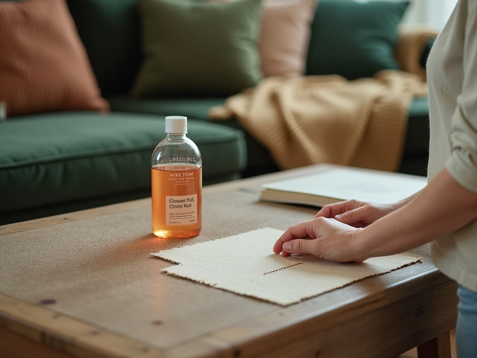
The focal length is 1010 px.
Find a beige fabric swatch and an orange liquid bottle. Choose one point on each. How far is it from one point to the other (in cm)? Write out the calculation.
Beige fabric swatch: pixel (270, 267), depth ≈ 149.2 cm
Orange liquid bottle: pixel (176, 183), depth ≈ 162.9 cm
Difference across the image ≈ 19.1 cm
Depth difference = 162.9 - 149.2 = 13.7 cm
Total distance = √(difference across the image² + depth difference²) = √(19.1² + 13.7²) = 23.5 cm
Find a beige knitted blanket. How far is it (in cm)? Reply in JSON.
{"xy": [329, 118], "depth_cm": 306.7}
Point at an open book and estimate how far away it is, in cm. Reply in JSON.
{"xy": [344, 187], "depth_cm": 195.3}
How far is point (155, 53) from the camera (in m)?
3.359
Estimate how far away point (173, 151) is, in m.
1.659
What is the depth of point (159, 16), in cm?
335.9
